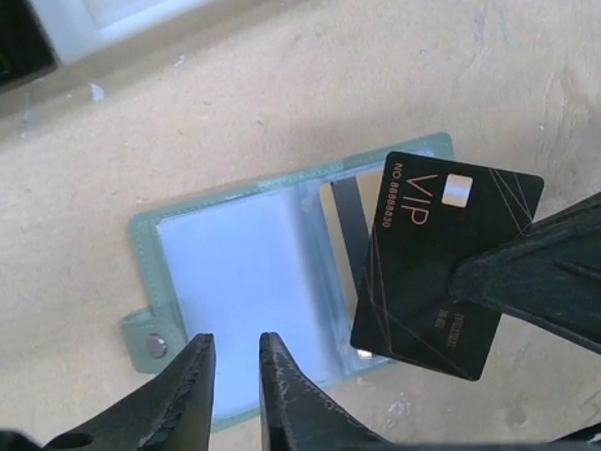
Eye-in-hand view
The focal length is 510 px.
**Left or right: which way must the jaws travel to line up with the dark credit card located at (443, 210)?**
right

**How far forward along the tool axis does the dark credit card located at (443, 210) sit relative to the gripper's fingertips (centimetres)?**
about 5.5 centimetres

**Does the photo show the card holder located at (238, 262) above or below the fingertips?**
above

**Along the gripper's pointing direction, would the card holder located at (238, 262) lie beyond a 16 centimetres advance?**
no

